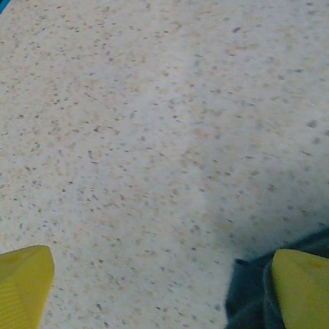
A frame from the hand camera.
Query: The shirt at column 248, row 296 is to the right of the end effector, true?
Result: yes
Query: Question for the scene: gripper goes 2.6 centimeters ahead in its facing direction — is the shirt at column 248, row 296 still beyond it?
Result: no
